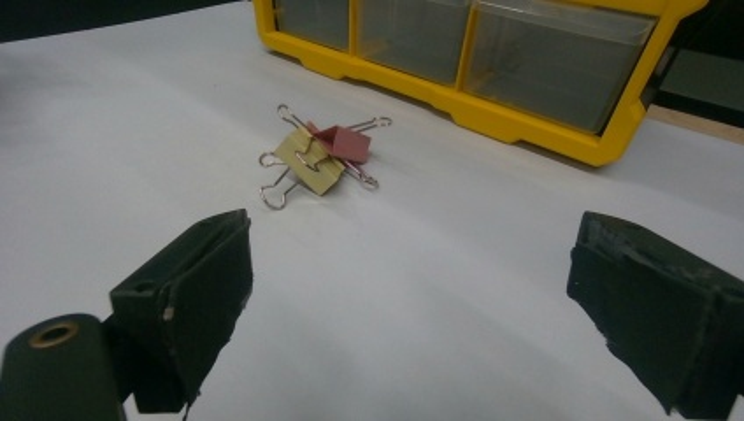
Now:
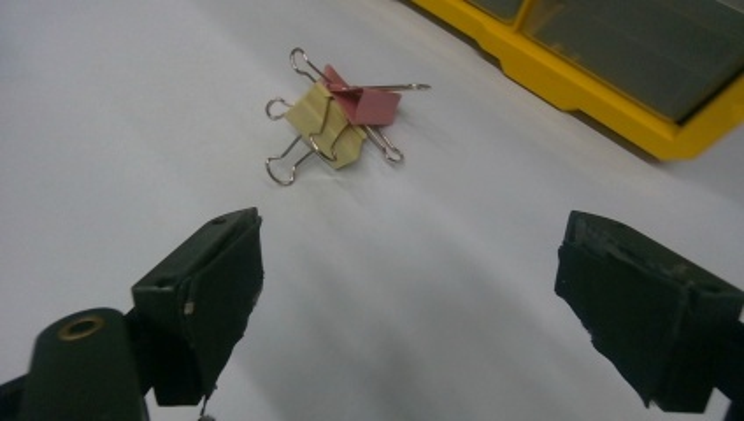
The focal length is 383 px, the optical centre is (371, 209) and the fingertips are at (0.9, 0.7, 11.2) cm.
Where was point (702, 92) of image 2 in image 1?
[606, 105]
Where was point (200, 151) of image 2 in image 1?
[203, 191]
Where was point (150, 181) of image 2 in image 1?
[157, 214]
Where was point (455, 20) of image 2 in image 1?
[409, 90]
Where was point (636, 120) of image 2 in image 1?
[566, 137]
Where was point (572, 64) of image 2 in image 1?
[509, 106]
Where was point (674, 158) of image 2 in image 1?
[605, 162]
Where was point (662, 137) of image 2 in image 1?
[590, 146]
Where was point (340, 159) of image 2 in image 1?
[324, 183]
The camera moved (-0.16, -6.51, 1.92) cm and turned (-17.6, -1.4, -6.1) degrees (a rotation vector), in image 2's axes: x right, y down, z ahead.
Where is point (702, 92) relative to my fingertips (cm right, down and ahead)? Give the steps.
In image 1: (606, 105)
Lens distortion: small
Without the rotation = (606, 105) rotated by (17.6, 1.4, 6.1) degrees = (671, -8)
Parallax in y = -8 - 92 = -100 px
Pixels from centre = -8 - 209 = -217 px
Depth = (focal length * move down - pixels from centre * move ahead) / parallax = (383 * (-6.51) - (-217) * 1.92) / (-100) = (-2493.33 - (-416.64)) / (-100) = -2076.69 / (-100) = 20.8 cm
Right of the camera ~ 18.2 cm
Down from the camera ~ -6.4 cm
From the fingertips = (right, down, depth) - fingertips = (18.2, -6.4, 20.8) - (0.9, 0.7, 11.2) = (17.3, -7.1, 9.6) cm
Would closing now pinch that exact spot? no
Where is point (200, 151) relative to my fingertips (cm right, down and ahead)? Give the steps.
In image 1: (203, 191)
Lens distortion: small
Without the rotation = (203, 191) rotated by (17.6, 1.4, 6.1) degrees = (212, 49)
Parallax in y = 49 - 151 = -102 px
Pixels from centre = 49 - 209 = -160 px
Depth = (focal length * move down - pixels from centre * move ahead) / parallax = (383 * (-6.51) - (-160) * 1.92) / (-102) = (-2493.33 - (-307.2)) / (-102) = -2186.13 / (-102) = 21.4 cm
Right of the camera = (x - centre x) * depth / focal length = (200 - 371) * 21.4 / 383 = -9.6 cm
Down from the camera = (y - centre y) * depth / focal length = (151 - 209) * 21.4 / 383 = -3.2 cm
From the fingertips = (right, down, depth) - fingertips = (-9.6, -3.2, 21.4) - (0.9, 0.7, 11.2) = (-10.5, -3.9, 10.2) cm
Would closing now pinch that exact spot? no
